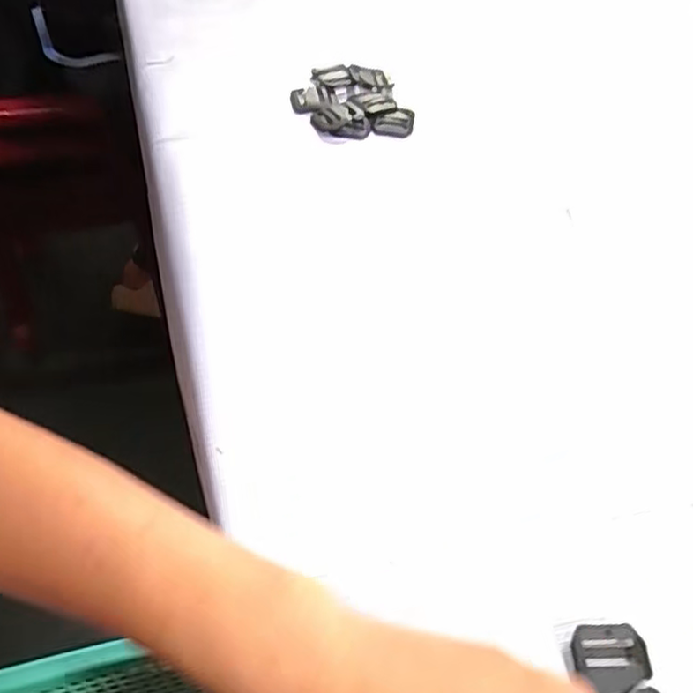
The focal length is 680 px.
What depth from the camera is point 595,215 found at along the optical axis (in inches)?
19.02

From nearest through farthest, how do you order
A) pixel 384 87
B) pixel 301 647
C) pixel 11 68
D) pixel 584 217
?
pixel 301 647 < pixel 584 217 < pixel 384 87 < pixel 11 68

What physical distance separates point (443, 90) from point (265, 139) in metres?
0.16

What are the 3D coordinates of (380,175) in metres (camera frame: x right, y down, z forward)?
(0.023, -0.125, 0.511)

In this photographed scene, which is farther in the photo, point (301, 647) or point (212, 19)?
point (212, 19)

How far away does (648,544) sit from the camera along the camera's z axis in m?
0.32

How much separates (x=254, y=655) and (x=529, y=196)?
390 mm

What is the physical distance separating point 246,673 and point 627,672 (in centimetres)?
16.3

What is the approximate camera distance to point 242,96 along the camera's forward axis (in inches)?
21.19

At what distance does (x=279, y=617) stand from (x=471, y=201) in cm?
37.6

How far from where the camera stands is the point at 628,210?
1.561 feet

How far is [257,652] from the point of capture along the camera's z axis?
0.660 ft

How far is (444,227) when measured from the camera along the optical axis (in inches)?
20.30

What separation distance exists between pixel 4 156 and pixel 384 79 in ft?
1.71

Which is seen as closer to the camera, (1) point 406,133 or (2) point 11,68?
(1) point 406,133

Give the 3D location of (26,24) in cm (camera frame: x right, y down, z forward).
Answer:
(-44.2, -44.3, 90.4)

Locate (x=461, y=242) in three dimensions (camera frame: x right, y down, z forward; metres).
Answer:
(0.082, -0.075, 0.513)

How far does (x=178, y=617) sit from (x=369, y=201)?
1.206ft

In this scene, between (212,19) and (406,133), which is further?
(212,19)

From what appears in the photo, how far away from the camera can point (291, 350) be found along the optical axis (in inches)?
20.87

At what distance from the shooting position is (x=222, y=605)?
0.21m

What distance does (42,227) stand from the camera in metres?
1.15

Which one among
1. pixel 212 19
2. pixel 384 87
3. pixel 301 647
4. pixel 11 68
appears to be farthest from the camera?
pixel 11 68
